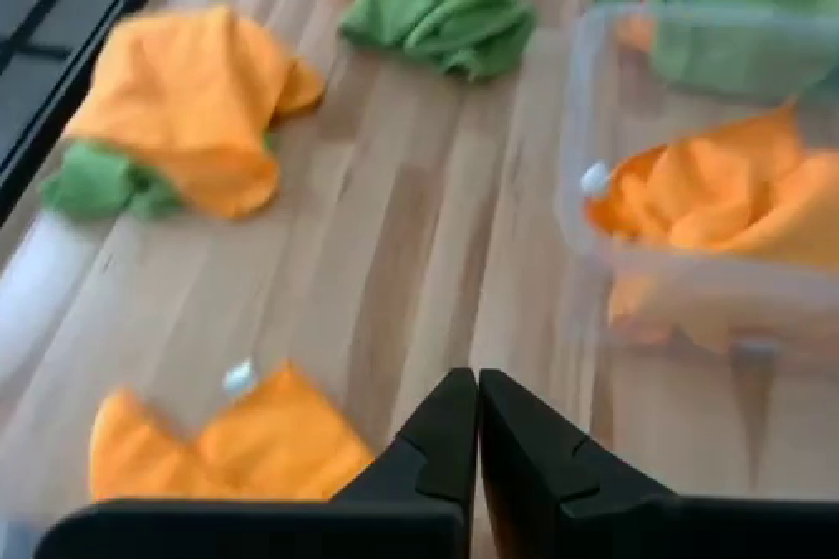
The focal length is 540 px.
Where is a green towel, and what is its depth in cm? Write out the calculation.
Location: (466, 35)
Endpoints: (350, 40), (528, 40)
Size in pixels = 528 - 350 = 178 px
Physical size: about 17.2 cm
Depth = focal length * physical size / size in pixels = 540 * 17.2 / 178 = 52.2 cm
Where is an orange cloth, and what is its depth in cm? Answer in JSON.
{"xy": [198, 77], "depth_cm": 45.4}
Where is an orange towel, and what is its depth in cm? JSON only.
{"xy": [732, 193], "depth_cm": 30.3}
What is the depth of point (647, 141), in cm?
46.9
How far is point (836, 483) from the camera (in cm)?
34.1
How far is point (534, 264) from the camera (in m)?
0.418
